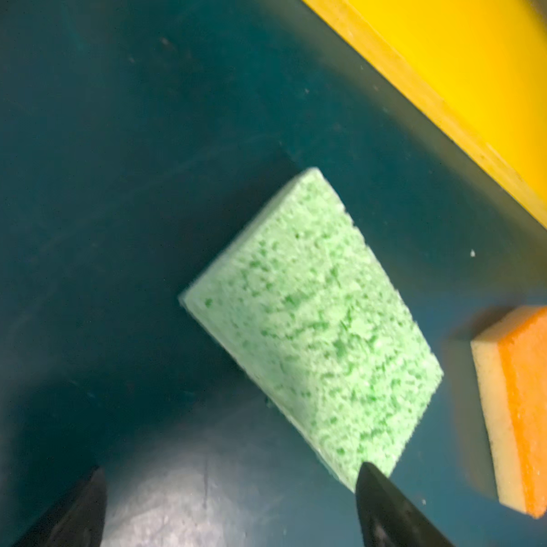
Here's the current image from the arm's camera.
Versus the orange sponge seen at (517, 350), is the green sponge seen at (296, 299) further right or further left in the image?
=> left
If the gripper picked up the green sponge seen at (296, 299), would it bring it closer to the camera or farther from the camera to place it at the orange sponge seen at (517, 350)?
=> farther
